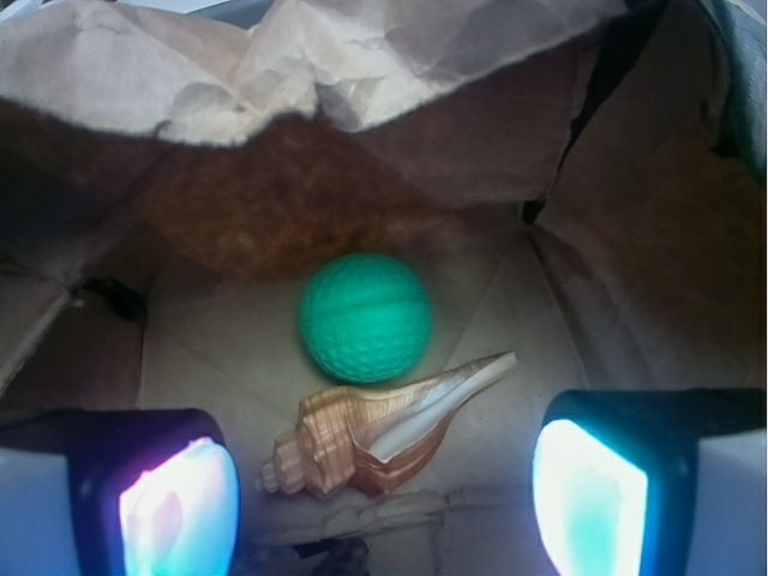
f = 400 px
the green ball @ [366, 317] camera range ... 10.8 centimeters
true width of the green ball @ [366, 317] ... 4.0 centimeters
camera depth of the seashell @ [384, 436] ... 10.5 centimeters
